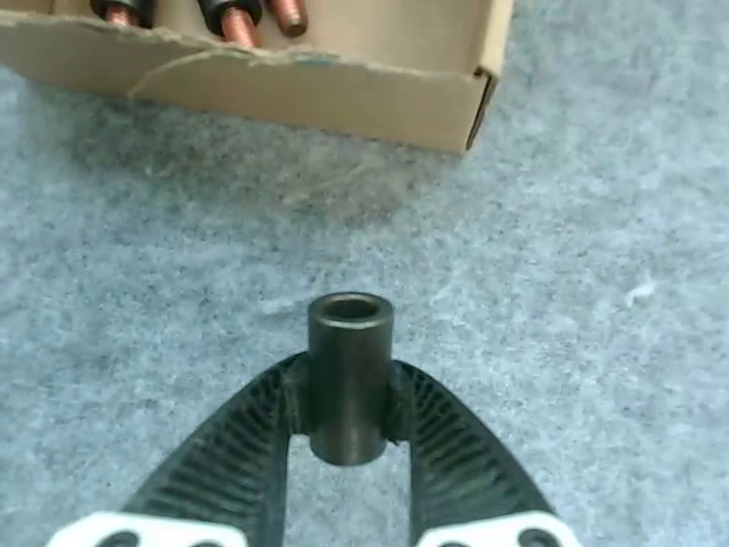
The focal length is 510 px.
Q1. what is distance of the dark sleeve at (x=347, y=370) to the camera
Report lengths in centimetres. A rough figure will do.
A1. 11 centimetres

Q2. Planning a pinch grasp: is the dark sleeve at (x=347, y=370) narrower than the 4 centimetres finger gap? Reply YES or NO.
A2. YES

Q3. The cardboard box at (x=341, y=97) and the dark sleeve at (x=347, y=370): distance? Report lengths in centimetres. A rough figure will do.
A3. 7 centimetres

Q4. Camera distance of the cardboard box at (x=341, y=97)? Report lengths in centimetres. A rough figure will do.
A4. 14 centimetres

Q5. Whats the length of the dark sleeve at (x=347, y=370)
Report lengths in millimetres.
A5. 39 millimetres

